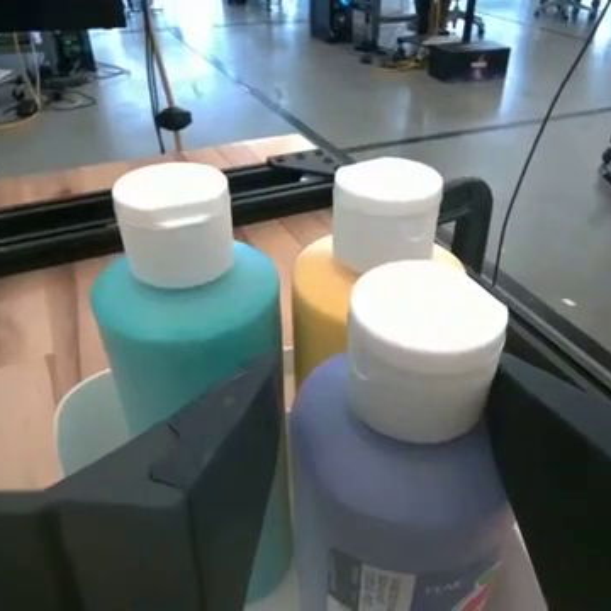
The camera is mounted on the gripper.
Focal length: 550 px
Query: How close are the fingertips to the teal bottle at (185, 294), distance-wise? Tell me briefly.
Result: About 5.9 cm from the teal bottle at (185, 294).
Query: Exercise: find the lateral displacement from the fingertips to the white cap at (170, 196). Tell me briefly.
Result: Something like 5.0 cm left.
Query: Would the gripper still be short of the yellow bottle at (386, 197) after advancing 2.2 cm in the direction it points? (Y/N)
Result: Y.
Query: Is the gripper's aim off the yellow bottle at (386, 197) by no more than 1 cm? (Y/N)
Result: N.
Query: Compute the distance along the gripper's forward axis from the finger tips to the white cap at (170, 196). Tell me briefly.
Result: Still 3.4 cm.
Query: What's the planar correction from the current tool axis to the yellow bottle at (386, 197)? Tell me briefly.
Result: The gripper should go 0.1 cm right and 3.4 cm up.
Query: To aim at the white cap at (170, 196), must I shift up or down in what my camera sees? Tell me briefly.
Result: Go up to aim at the white cap at (170, 196).
